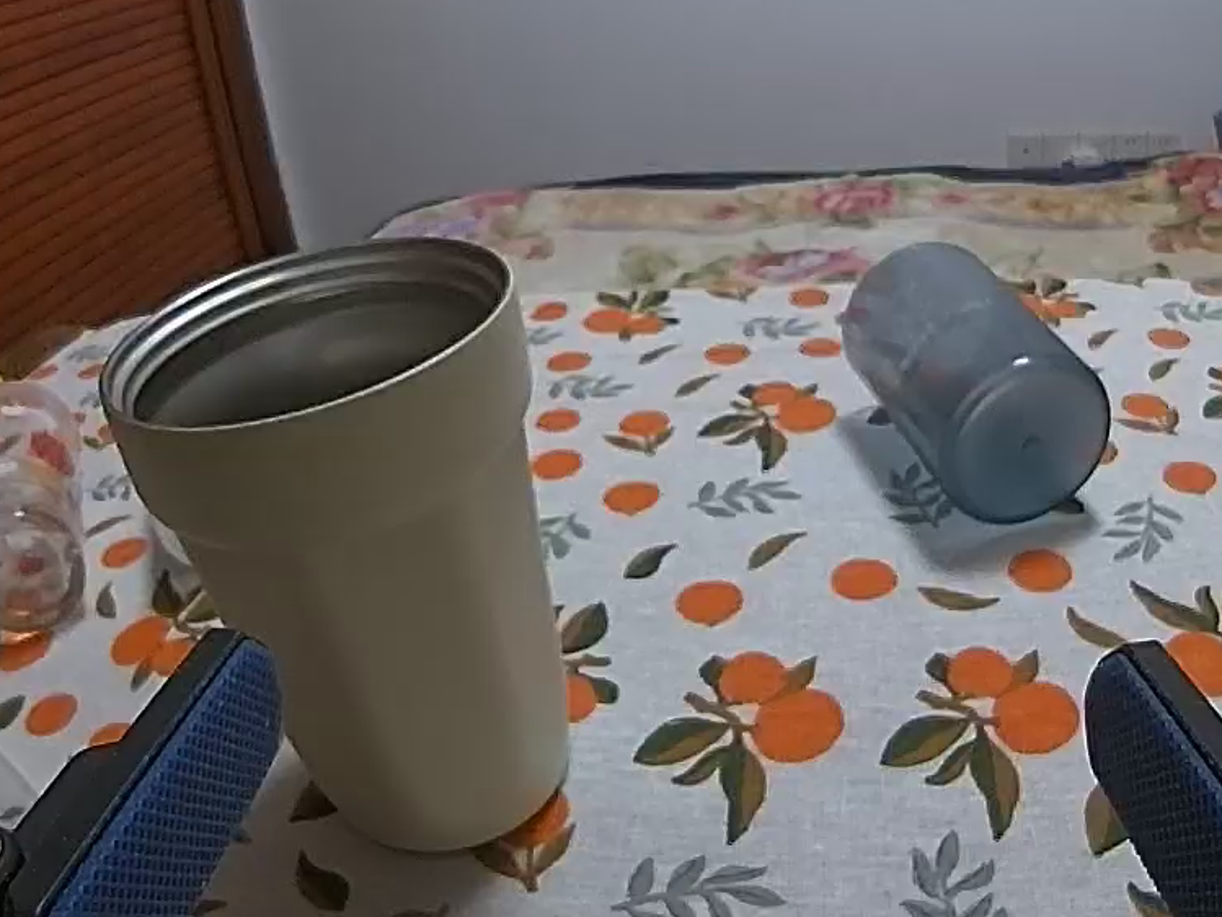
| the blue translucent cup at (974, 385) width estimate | 6.1 centimetres |
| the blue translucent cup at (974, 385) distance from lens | 29.9 centimetres |
